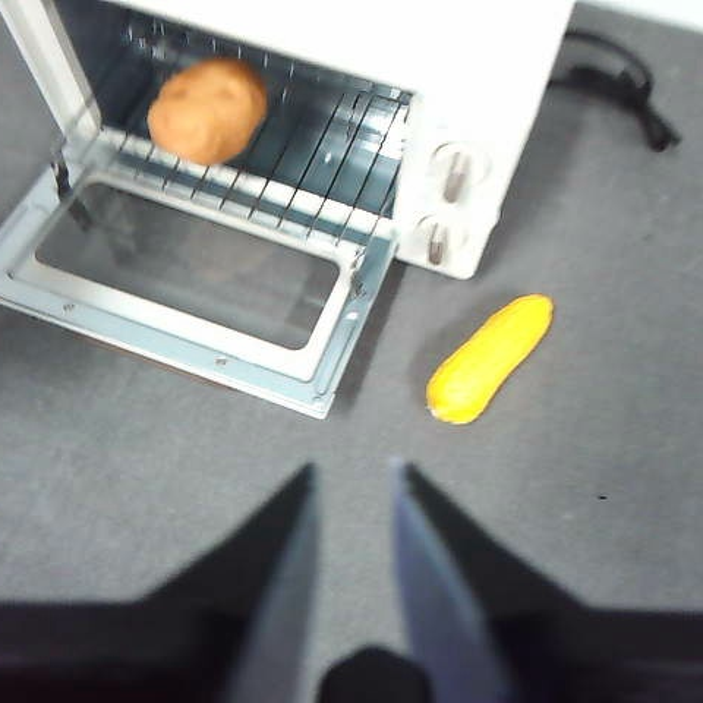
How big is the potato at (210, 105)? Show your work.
Real span ≈ 8.2 cm
Edges: (179, 157), (240, 59)
Apparent span = √((240 − 179)² + (157 − 59)²) = 115 px
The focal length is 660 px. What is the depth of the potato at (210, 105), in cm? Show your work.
Depth = focal length × real span / apparent span = 660 × 8.2 / 115 = 47.1 cm
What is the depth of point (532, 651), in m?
0.061
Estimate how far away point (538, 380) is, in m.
0.530
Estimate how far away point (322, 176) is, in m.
0.532
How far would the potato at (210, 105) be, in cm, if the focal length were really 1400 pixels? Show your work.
Depth = focal length × real span / apparent span = 1400 × 8.2 / 115 = 99.8 cm
